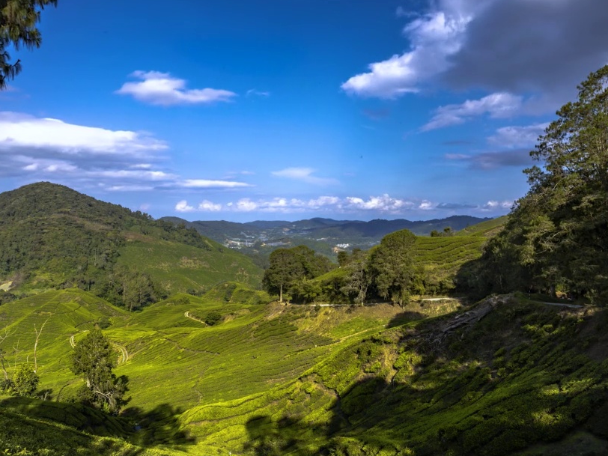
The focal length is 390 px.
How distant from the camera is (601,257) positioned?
26.1 metres

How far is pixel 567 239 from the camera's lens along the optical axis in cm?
2626

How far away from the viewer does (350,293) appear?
80.3 m

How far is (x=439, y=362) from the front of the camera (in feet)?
106

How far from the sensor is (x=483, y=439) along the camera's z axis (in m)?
19.3

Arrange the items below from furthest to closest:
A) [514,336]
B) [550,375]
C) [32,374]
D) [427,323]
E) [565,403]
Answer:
[32,374] → [427,323] → [514,336] → [550,375] → [565,403]

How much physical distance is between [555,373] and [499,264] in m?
45.2

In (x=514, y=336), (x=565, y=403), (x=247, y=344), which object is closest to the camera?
(x=565, y=403)

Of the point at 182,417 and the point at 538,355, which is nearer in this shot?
the point at 538,355

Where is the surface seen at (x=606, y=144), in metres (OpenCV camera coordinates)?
(17.76, -4.94, 25.24)

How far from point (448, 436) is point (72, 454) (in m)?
17.4

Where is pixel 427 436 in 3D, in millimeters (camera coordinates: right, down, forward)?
(6424, 11098, 21163)

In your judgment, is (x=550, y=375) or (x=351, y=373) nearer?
(x=550, y=375)

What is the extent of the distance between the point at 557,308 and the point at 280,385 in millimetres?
24315

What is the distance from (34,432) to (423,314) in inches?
2434

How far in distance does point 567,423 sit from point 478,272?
2257 inches

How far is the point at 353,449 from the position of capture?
18.7 m

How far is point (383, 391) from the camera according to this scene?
32.2 m

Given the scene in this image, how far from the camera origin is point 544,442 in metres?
18.1

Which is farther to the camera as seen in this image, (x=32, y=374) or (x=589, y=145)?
(x=32, y=374)

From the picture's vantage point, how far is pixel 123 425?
40847 millimetres

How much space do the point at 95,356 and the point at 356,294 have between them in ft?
160

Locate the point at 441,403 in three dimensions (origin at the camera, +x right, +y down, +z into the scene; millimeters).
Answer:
(8970, 11805, 26753)
